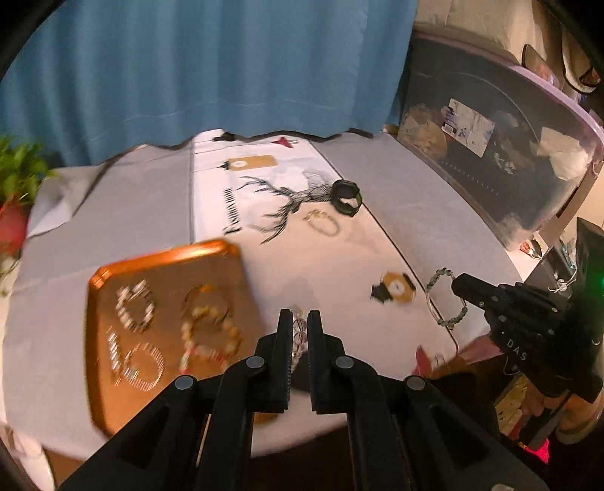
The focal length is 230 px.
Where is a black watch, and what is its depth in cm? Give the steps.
Location: (347, 196)
Edges: (329, 192), (362, 202)
Span in the image = √((362 - 329)² + (202 - 192)²) = 34 px
Actual span ≈ 6.5 cm
Depth = focal length × actual span / span in the image = 230 × 6.5 / 34 = 44.0 cm
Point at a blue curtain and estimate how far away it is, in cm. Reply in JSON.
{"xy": [211, 68], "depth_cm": 40.8}
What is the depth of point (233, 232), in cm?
35.9
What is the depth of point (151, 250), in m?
0.32
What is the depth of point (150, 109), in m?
0.41
